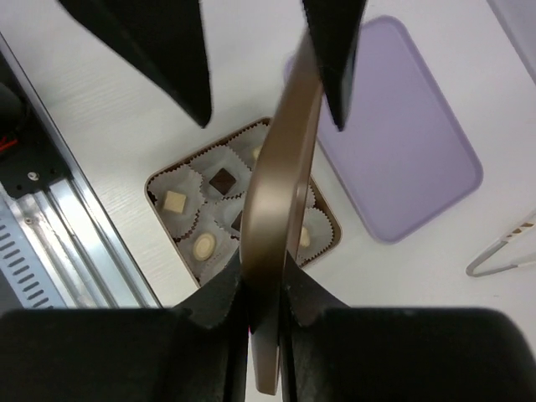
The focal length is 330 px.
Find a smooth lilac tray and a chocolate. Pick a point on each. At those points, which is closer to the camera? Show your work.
Smooth lilac tray: at (403, 158), depth ≈ 49.4 cm
Chocolate: at (222, 182), depth ≈ 42.6 cm
Compare the depths: 42.6 < 49.4
Closer to the camera: chocolate
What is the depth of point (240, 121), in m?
0.45
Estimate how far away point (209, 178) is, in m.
0.43
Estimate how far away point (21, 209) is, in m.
0.39
